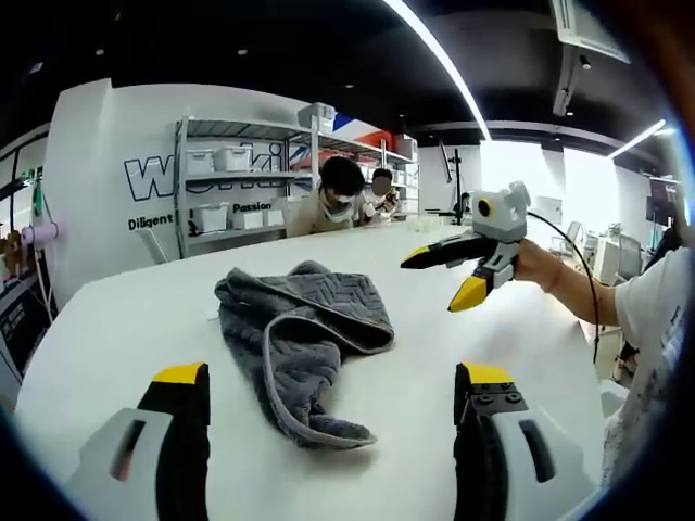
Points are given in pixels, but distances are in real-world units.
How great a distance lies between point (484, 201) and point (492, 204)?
0.012 meters

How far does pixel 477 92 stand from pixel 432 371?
12.648ft

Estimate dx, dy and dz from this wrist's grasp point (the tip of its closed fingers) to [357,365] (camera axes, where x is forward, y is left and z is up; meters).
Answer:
(0.117, -0.016, -0.065)

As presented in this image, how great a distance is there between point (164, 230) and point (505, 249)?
96.60 inches

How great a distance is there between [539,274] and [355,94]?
11.653 feet

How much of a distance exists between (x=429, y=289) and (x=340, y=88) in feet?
10.649

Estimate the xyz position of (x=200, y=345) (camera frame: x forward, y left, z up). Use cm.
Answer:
(25.6, 19.9, -11.4)

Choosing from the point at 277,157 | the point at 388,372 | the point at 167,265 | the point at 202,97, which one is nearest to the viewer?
the point at 388,372

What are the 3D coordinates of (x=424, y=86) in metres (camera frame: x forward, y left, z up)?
(2.456, -1.134, 2.538)

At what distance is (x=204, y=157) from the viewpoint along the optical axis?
1578mm

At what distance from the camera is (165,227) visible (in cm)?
170.9

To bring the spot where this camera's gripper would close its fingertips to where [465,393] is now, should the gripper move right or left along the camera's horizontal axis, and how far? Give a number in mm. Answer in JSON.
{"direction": "right", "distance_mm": 54}

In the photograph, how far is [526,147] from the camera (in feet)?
9.121

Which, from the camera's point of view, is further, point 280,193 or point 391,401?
point 280,193

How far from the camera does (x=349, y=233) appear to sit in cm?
119.4

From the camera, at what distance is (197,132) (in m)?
1.598

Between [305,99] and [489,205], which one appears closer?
[489,205]

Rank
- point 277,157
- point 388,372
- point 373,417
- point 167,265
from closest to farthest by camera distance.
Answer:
point 373,417
point 388,372
point 167,265
point 277,157

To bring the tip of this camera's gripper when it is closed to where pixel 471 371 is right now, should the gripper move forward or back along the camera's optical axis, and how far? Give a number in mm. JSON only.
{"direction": "back", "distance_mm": 38}

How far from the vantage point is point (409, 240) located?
0.958 m

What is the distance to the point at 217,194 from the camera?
204.9cm

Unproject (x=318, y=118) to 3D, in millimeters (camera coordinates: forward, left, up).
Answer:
(2107, 285, 1531)

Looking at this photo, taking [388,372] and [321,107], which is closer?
[388,372]

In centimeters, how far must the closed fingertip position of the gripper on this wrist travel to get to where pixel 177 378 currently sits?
8.9

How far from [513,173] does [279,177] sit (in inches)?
151.77

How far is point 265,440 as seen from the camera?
0.138 metres

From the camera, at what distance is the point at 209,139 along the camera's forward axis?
1.802 m
